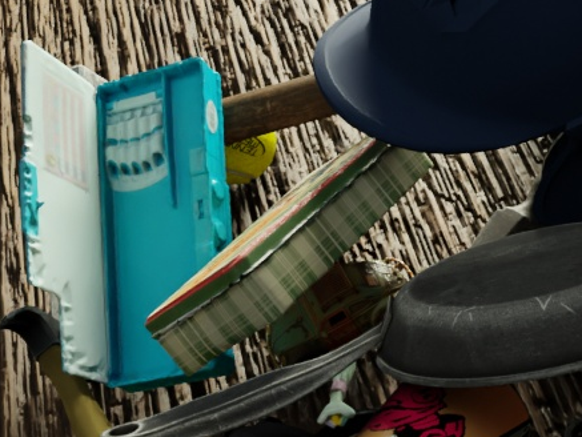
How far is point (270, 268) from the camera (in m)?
0.765
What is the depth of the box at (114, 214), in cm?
81.9
